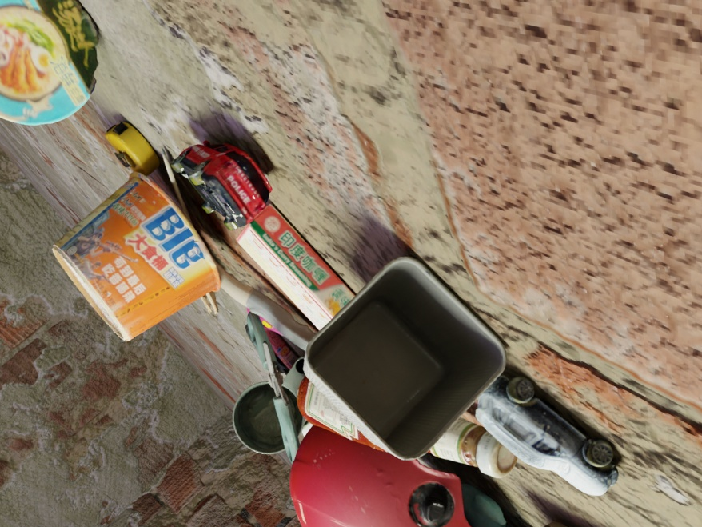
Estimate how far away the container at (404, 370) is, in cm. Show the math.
Opposite edges: (346, 417), (461, 301)
True size parallel to the image plane ≈ 10.4 cm
Size in the image = √((461 − 346)² + (417 − 301)²) = 163 px
Focal length ≈ 730 px
Distance from the camera = focal length × true size / size in the image = 730 × 10.4 / 163 = 46.6 cm
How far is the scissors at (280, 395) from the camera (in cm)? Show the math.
Opposite edges: (250, 312), (295, 457)
True size parallel to the image plane ≈ 16.4 cm
Size in the image = √((295 − 250)² + (457 − 312)²) = 152 px
Distance from the camera = focal length × true size / size in the image = 730 × 16.4 / 152 = 78.8 cm
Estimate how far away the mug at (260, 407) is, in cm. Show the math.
Opposite edges: (301, 372), (248, 448)
True size parallel to the image plane ≈ 11.3 cm
Size in the image = √((301 − 248)² + (448 − 372)²) = 93 px
Distance from the camera = focal length × true size / size in the image = 730 × 11.3 / 93 = 88.7 cm
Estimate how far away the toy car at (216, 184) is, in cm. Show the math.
Opposite edges: (191, 146), (250, 223)
True size parallel to the image plane ≈ 7.1 cm
Size in the image = √((250 − 191)² + (223 − 146)²) = 97 px
Distance from the camera = focal length × true size / size in the image = 730 × 7.1 / 97 = 53.4 cm
